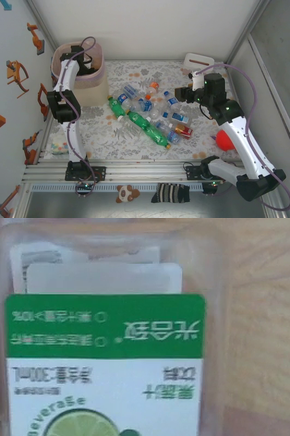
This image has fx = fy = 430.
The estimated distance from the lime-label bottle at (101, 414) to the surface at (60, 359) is 1.9 cm.
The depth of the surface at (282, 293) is 13.1 cm.
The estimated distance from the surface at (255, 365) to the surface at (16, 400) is 7.8 cm.
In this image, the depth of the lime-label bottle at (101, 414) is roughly 11.3 cm.
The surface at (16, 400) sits 10.8 cm from the camera.
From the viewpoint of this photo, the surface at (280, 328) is 13.4 cm away.
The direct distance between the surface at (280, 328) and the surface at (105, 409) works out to 5.8 cm.
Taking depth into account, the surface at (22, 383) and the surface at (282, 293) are 7.8 cm apart.
